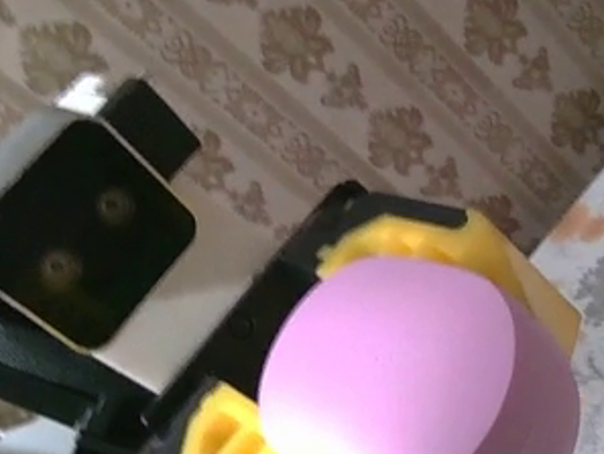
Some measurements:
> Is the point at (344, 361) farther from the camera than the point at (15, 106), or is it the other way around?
I think the point at (15, 106).
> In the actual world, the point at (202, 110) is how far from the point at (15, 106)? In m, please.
~0.152 m
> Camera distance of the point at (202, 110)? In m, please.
It's about 0.734 m away.
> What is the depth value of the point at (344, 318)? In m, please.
Around 0.135 m.
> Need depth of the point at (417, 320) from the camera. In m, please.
Depth: 0.126 m.
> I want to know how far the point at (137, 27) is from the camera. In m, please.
About 0.705 m from the camera.
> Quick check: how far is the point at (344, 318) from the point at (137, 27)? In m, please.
roughly 0.615 m
